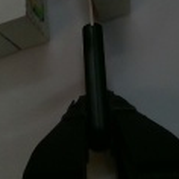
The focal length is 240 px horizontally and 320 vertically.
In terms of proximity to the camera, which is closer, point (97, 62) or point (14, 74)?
point (97, 62)

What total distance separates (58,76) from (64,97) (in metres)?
0.011

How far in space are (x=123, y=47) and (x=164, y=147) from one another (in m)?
0.075

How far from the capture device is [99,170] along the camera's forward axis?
0.474 ft

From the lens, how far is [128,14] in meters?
0.150

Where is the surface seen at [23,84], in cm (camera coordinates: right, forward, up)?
(-4.5, 16.2, 0.3)

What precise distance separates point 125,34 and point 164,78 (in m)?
0.031

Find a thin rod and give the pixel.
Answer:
[90,70]

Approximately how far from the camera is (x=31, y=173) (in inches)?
2.94

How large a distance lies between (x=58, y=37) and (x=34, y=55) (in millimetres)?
19

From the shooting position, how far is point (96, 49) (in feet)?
0.421

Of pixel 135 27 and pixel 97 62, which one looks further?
pixel 135 27

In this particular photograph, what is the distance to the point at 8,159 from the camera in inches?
6.19

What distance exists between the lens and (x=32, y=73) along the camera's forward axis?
0.161 m

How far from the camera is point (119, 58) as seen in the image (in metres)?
0.149

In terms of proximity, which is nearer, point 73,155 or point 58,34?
point 73,155

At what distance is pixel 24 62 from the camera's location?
16.3cm

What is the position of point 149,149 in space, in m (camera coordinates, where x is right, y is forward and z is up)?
(0.021, 0.083, -0.015)
